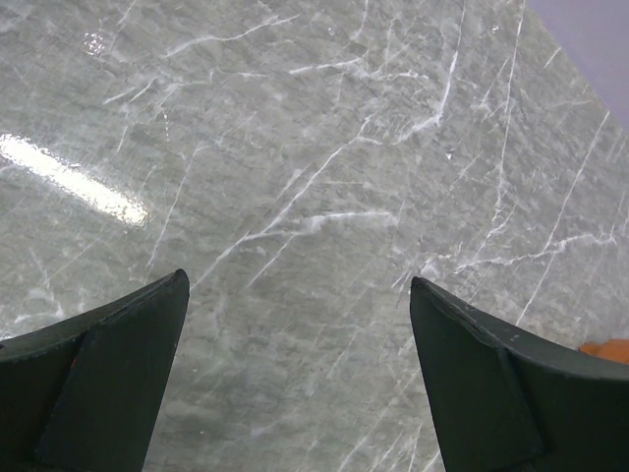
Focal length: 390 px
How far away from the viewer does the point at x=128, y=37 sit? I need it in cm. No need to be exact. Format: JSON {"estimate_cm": 27}
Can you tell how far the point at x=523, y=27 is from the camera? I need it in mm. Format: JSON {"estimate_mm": 509}
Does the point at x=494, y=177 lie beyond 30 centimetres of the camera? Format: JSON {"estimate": true}
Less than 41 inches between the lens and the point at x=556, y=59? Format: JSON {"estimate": true}
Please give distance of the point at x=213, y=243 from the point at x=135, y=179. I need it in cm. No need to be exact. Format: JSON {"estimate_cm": 7}
